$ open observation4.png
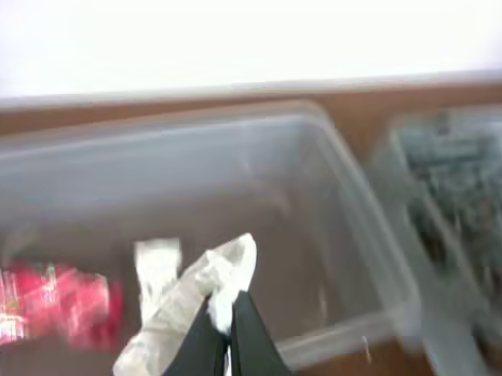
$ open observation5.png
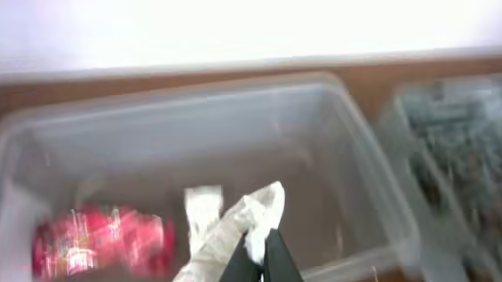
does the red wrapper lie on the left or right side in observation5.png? left
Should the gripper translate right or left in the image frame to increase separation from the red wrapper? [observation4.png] right
